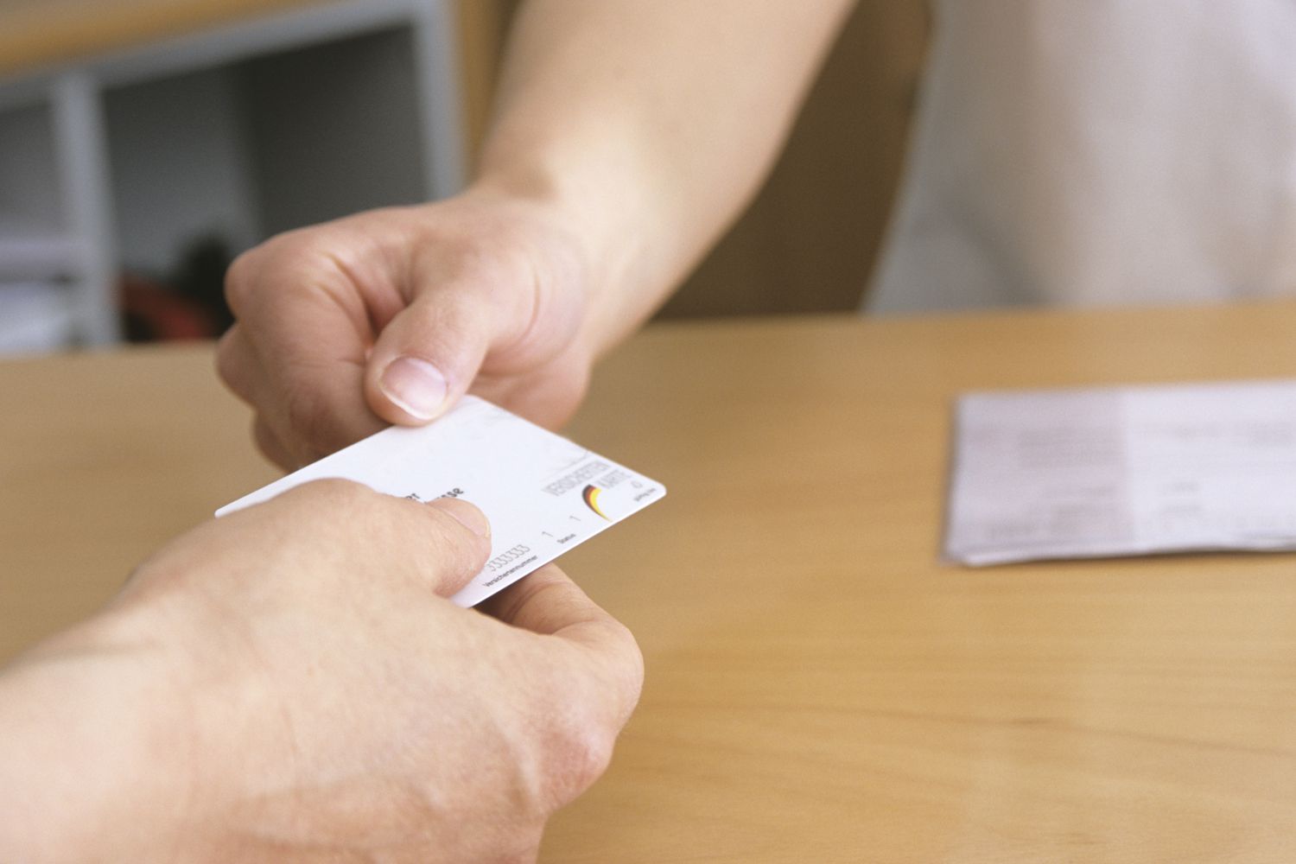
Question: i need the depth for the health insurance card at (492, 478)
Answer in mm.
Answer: 449

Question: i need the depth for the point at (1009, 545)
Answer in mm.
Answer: 507

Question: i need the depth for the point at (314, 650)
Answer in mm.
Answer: 355

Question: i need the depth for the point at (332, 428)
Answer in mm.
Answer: 487

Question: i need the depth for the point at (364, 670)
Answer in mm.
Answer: 358

